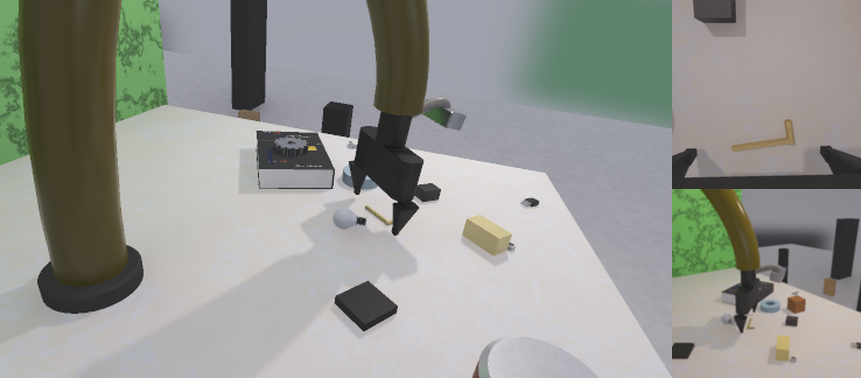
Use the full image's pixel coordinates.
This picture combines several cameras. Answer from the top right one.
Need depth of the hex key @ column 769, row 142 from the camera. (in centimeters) 14.7 cm
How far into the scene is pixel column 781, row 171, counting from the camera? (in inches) 6.3 in
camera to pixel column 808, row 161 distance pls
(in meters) 0.157 m
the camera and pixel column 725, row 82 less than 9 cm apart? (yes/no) No
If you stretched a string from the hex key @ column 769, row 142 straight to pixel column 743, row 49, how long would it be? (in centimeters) 7.9 cm
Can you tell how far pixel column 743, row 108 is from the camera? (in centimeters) 14.6 cm
